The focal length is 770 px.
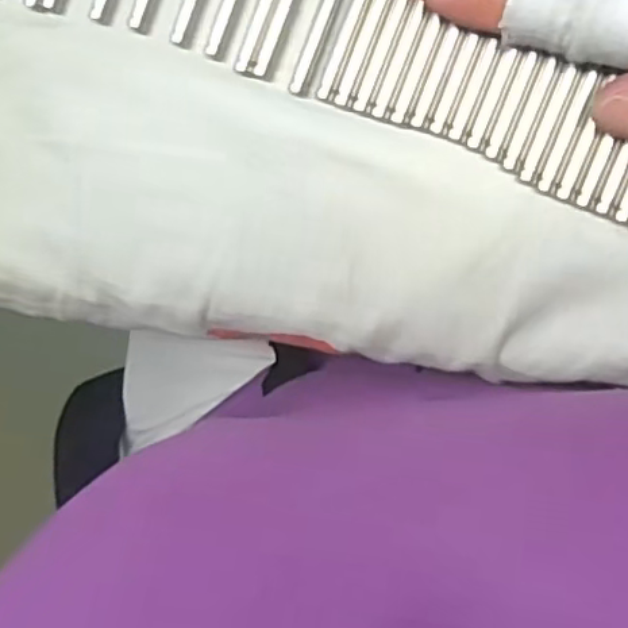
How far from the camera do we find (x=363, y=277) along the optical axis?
0.235 metres

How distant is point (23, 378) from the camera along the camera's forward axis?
3.988 ft

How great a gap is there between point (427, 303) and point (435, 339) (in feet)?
0.039

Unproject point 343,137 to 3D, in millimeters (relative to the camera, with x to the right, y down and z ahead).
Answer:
(9, -53, 228)

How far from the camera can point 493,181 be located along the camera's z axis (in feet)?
0.723

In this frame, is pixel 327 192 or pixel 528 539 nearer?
pixel 528 539

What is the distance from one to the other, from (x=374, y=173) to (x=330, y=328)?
0.050m

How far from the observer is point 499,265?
0.735 feet

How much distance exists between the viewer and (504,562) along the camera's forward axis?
0.548ft

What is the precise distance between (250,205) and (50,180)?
6.6cm

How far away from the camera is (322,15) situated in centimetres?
22.4

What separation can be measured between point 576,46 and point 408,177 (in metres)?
0.060

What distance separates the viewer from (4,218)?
25.8cm

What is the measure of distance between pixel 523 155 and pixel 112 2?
13.5 cm

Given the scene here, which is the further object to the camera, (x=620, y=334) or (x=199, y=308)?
(x=199, y=308)

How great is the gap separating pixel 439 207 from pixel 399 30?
0.053m

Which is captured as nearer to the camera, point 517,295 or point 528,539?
point 528,539

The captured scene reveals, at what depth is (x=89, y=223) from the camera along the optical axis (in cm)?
25.1

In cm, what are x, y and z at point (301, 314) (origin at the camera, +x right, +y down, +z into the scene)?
(-0.3, 0.0, 24.3)

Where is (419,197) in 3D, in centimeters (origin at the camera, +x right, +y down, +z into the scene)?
(3.2, -3.5, 22.6)

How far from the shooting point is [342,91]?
0.226m

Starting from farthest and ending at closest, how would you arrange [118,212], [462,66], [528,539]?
[118,212] > [462,66] > [528,539]

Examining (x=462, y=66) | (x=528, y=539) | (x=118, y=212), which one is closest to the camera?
(x=528, y=539)
